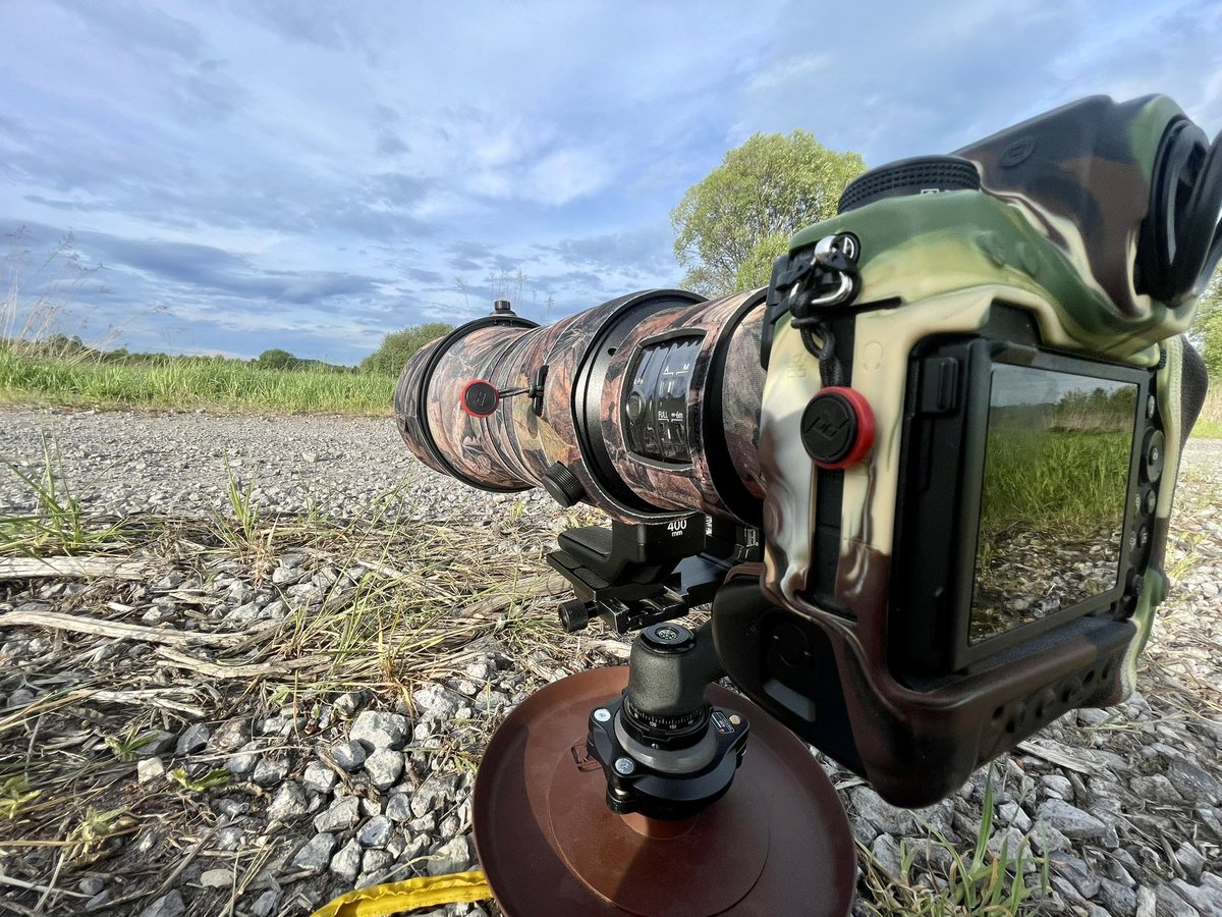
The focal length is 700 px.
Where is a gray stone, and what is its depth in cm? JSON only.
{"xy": [1071, 820], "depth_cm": 35.3}
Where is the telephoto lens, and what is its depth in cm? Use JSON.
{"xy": [600, 408], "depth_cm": 31.5}
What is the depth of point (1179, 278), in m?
0.181
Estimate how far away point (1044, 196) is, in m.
0.177
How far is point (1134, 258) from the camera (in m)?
0.177
